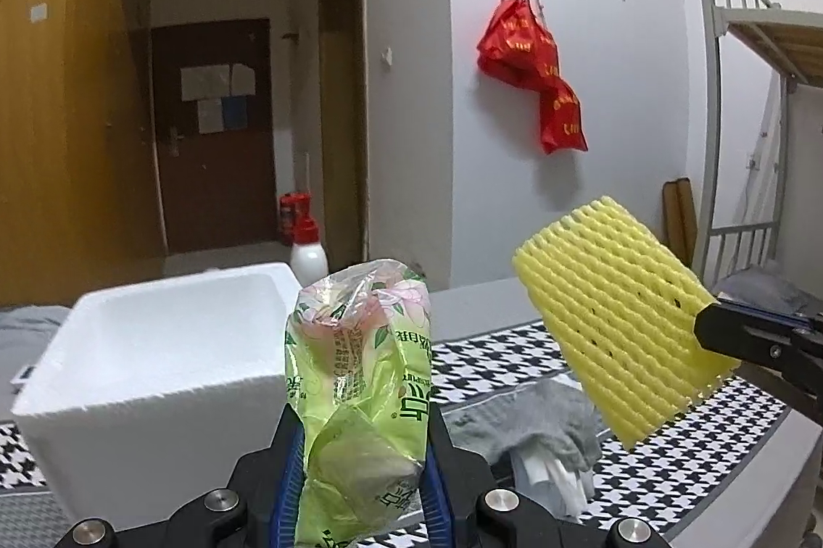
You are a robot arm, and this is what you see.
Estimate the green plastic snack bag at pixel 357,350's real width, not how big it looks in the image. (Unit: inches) 1.4 inches
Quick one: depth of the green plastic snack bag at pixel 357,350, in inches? 4.8 inches
